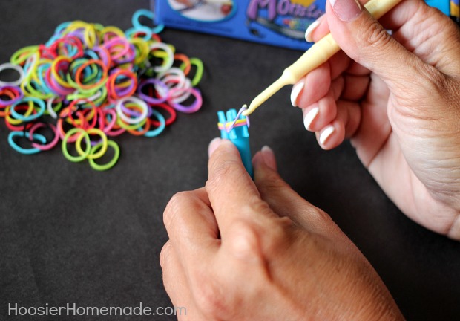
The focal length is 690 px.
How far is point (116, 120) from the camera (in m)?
0.345
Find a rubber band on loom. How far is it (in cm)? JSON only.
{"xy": [236, 121], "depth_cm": 29.1}
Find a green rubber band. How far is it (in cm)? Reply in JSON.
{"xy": [86, 140], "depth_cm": 33.9}
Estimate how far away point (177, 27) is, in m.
0.375
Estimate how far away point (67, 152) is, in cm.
33.6
